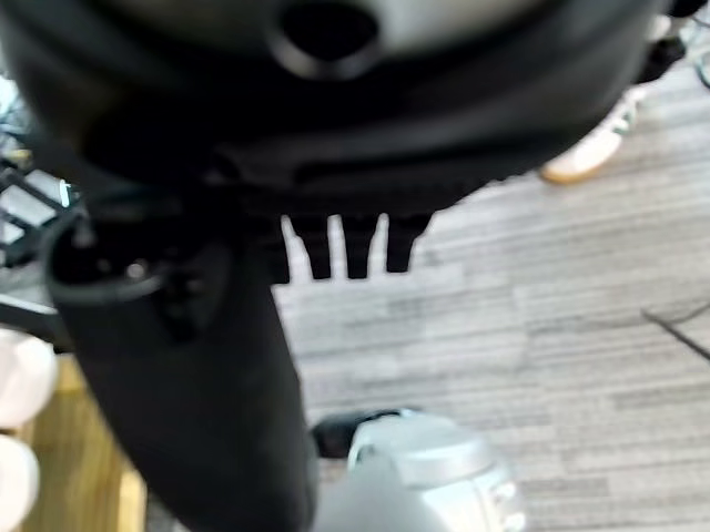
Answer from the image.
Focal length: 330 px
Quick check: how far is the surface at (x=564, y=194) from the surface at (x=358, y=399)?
19.0 inches

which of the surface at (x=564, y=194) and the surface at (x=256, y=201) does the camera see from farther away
the surface at (x=564, y=194)

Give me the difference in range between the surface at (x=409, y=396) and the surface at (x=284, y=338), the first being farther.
17.5 inches

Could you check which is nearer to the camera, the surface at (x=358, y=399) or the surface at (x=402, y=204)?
the surface at (x=402, y=204)

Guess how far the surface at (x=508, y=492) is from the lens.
8.5 inches

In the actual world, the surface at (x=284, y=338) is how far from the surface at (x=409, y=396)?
19.2 inches

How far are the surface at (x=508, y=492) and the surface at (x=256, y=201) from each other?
9.7 inches

